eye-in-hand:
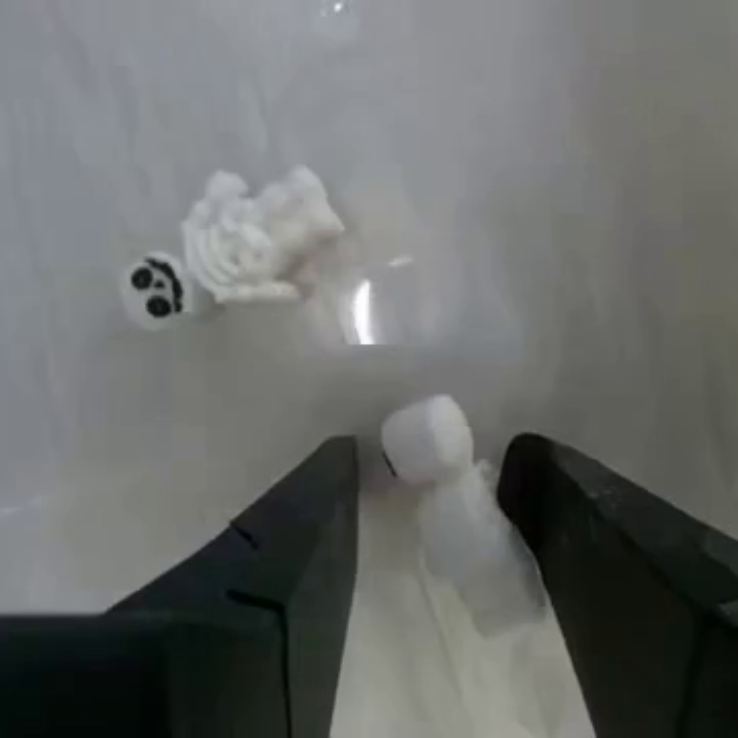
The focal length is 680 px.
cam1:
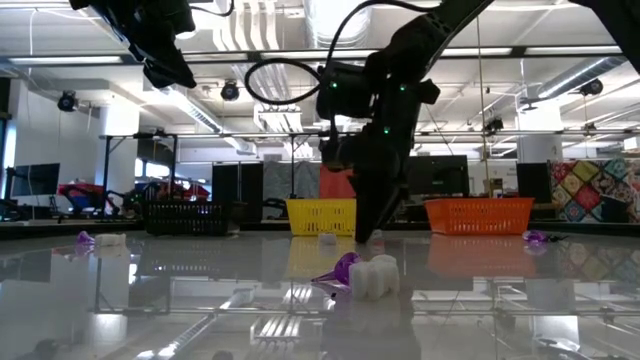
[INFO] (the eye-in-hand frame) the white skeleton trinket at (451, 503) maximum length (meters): 0.036
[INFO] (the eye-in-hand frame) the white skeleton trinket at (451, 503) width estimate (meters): 0.012
